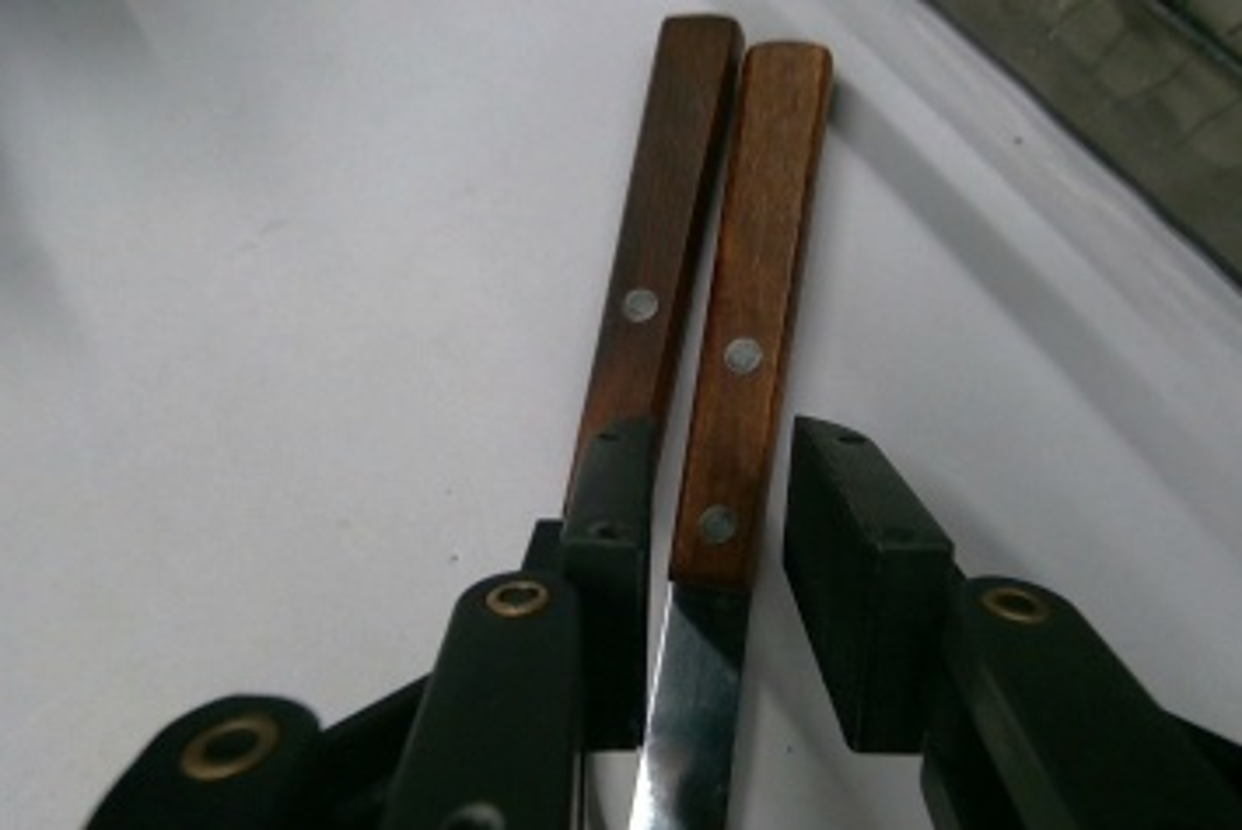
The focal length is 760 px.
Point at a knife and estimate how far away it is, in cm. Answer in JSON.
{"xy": [680, 796], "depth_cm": 9.2}
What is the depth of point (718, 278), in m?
0.127
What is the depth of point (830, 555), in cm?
8.1
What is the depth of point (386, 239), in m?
0.153
